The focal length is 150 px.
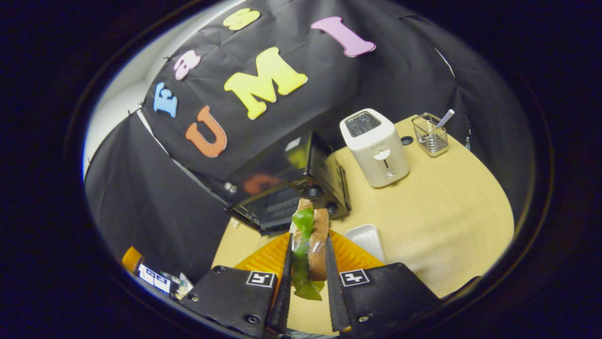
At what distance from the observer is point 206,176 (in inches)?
39.49

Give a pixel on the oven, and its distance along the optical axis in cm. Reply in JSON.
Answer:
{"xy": [291, 195], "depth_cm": 51.6}

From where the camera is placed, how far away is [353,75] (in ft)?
1.528

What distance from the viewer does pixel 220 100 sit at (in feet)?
2.033

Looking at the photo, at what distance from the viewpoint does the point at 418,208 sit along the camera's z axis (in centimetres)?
26.0

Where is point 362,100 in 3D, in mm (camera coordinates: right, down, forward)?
(252, -349, 535)

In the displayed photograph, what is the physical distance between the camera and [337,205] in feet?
1.127

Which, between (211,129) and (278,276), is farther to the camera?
(211,129)

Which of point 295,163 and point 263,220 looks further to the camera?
point 263,220

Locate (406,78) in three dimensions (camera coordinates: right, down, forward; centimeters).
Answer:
(45.5, -46.6, 40.7)

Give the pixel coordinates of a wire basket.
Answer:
(430, 134)

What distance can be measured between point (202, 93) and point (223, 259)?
1.003 m

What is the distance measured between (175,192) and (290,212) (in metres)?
0.783

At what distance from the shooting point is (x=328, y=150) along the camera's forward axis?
46.1 cm

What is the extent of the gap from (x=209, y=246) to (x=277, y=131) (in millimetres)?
1006

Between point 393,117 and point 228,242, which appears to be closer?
point 393,117

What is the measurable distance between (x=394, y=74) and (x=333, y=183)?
23.77 inches

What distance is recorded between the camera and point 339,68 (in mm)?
457

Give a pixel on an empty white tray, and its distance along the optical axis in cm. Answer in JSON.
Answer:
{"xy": [367, 238], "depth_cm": 28.9}

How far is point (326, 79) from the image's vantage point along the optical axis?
19.84 inches

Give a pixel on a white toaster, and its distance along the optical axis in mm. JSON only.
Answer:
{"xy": [375, 148], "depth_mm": 301}
